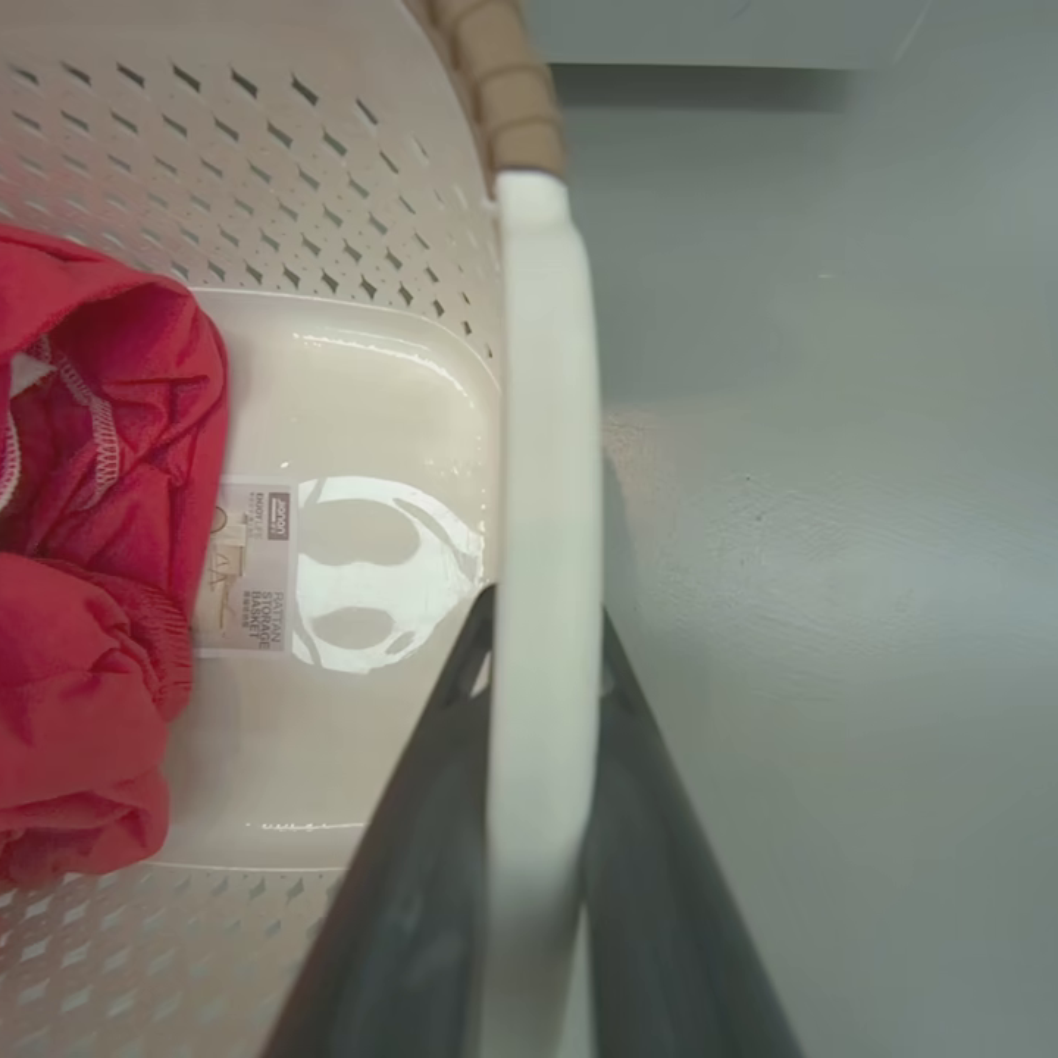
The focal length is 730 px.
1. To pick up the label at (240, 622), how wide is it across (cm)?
2.4 cm
